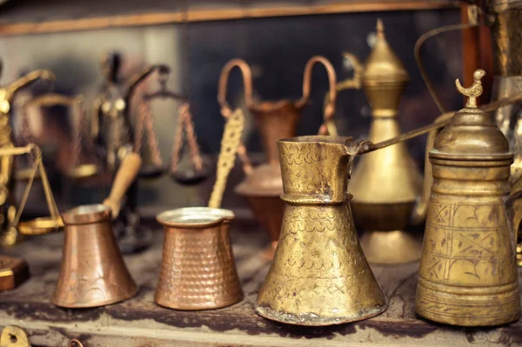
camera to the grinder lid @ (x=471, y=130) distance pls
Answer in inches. 36.6 in.
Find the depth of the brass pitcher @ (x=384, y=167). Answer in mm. 1138 mm.
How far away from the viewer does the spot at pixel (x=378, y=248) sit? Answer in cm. 115.0 cm.
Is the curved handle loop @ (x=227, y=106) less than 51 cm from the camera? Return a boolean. False
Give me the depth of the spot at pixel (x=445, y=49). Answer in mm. 1316 mm.
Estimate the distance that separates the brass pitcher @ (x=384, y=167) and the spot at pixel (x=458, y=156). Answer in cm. 22.4 cm.
